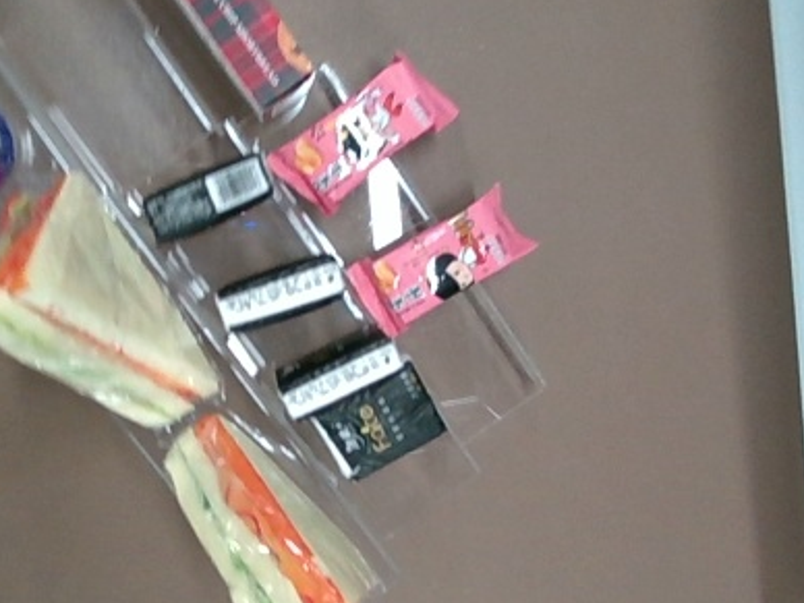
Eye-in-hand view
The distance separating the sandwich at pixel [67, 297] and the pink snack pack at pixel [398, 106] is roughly 0.28m.
